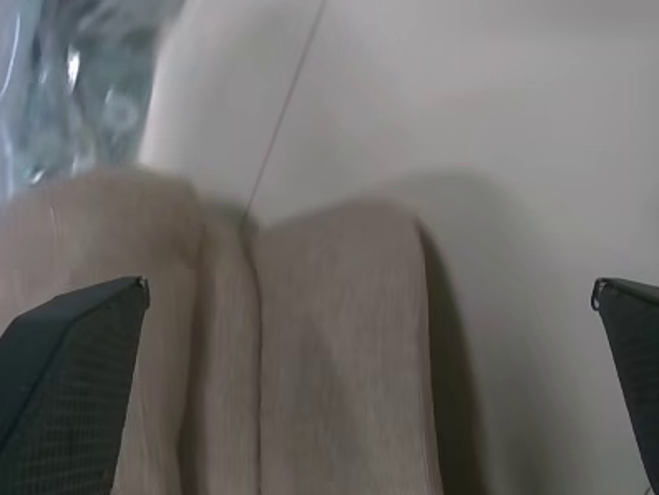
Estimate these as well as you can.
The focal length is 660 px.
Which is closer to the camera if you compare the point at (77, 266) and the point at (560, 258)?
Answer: The point at (560, 258)
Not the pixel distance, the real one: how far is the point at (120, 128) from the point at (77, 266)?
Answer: 9.2 inches
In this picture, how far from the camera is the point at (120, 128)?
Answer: 15.0 inches
